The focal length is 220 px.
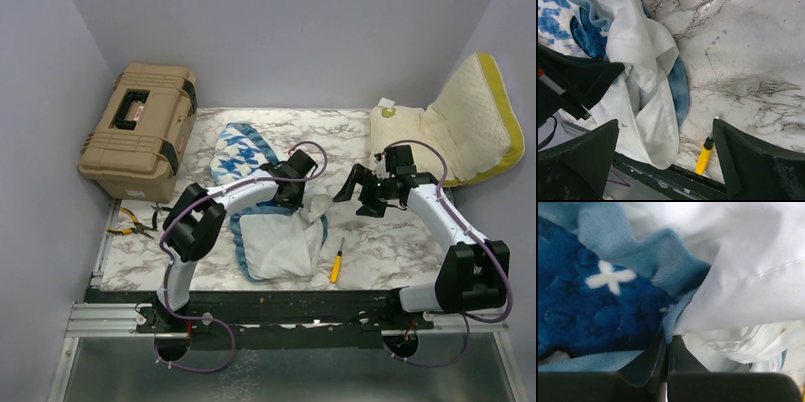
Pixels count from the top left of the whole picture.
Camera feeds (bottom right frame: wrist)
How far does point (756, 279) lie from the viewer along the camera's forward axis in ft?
0.343

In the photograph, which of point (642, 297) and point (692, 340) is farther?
point (692, 340)

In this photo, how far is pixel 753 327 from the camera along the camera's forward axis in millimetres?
137

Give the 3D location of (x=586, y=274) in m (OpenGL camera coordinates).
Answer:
(-0.049, 0.016, -0.128)

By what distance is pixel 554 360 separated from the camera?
6.42 inches

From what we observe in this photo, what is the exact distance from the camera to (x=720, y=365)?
0.196 m

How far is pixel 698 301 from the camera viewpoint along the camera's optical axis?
12.1 centimetres

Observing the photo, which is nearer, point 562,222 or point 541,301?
point 562,222

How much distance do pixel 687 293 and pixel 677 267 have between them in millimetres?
26

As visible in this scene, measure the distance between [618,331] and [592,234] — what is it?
76 millimetres

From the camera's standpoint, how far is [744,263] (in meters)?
0.108

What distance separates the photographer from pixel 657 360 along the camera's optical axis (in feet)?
0.300

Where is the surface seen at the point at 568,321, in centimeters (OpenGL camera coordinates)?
(-6.9, -1.3, -14.6)

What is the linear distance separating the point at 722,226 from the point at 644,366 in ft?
0.289

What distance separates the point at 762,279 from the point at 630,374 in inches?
2.93

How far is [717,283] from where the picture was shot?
0.367 feet

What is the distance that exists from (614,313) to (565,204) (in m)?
0.074

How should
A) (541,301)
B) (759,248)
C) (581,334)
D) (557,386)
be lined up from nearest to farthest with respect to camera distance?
(557,386), (759,248), (541,301), (581,334)

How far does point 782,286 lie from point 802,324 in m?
0.058

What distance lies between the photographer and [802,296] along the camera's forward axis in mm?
104

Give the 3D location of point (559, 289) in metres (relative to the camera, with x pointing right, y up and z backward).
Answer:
(-0.066, 0.007, -0.130)

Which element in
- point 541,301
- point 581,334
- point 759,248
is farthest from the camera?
point 581,334
